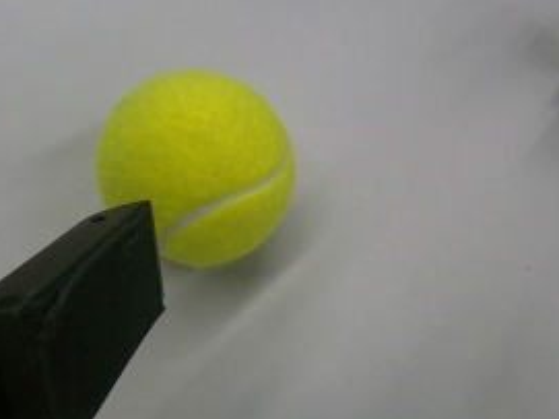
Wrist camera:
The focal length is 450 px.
Point (345, 176) or point (114, 137), farther from camera? point (345, 176)
Which is farther out, point (219, 215) or point (347, 302)? point (347, 302)
distance camera the tennis ball near (196, 168)
[m] 0.131
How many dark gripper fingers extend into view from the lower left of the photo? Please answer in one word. One
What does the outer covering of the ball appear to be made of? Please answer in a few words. Fuzzy felt
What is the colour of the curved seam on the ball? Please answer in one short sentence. The curved seam is white.
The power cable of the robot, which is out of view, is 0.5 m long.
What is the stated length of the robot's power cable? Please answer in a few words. 0.5 m
